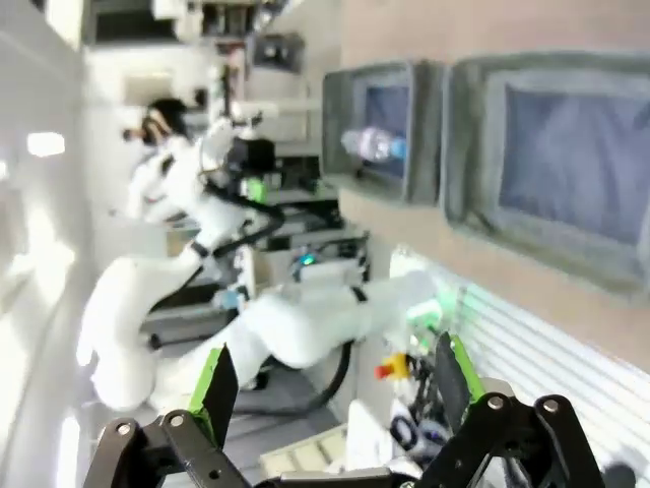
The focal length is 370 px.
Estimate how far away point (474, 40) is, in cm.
42.9
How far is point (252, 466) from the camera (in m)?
3.045
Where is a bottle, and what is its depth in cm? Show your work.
Pixel: (376, 144)
Opposite edges: (373, 127), (373, 162)
Span in pixels = 162 − 127 = 35 px
Real span ≈ 6.3 cm
Distance from the camera = focal length × real span / span in pixels = 370 × 6.3 / 35 = 66.6 cm
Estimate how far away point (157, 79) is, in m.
4.486
